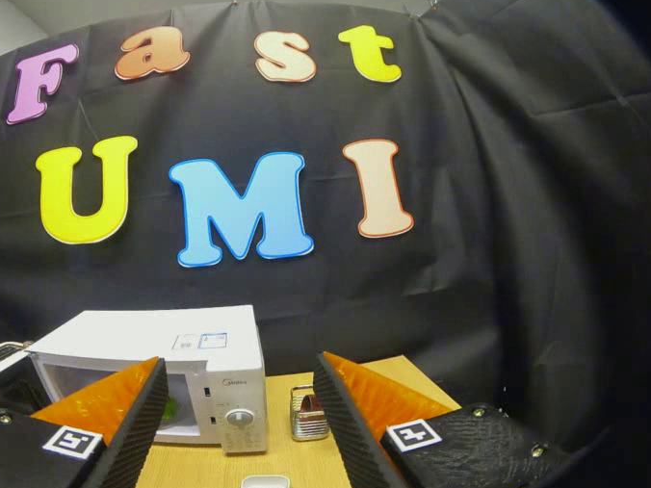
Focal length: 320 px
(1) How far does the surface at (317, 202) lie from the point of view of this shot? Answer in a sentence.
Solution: Looking through the camera, the surface at (317, 202) is about 0.776 metres away.
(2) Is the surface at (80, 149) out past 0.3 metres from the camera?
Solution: yes
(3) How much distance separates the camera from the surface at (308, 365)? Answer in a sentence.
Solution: Seen from the camera, the surface at (308, 365) lies at a depth of 0.760 metres.
